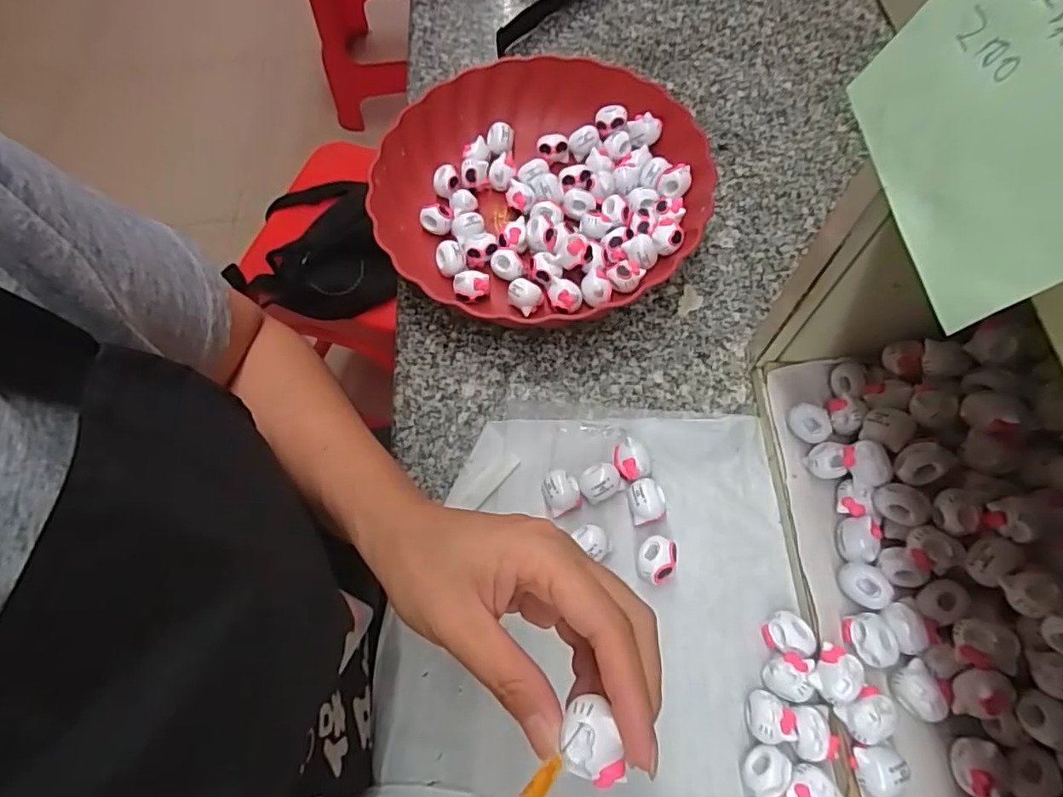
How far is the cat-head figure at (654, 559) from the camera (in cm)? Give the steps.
Edge pixels: (656, 534), (656, 584)
Actual span ≈ 2.9 cm
Apparent span = 584 - 534 = 50 px
Focal length ≈ 560 px
Distance from the camera = focal length * actual span / apparent span = 560 * 2.9 / 50 = 32.5 cm
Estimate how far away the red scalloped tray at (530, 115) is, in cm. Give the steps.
Edge pixels: (368, 189), (715, 189)
Actual span ≈ 26.4 cm
Apparent span = 715 - 368 = 347 px
Distance from the camera = focal length * actual span / apparent span = 560 * 26.4 / 347 = 42.6 cm
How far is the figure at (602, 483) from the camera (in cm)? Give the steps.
Edge pixels: (581, 493), (617, 470)
Actual span ≈ 2.6 cm
Apparent span = sqrt((617 - 581)^2 + (493 - 470)^2) = 43 px
Distance from the camera = focal length * actual span / apparent span = 560 * 2.6 / 43 = 33.9 cm
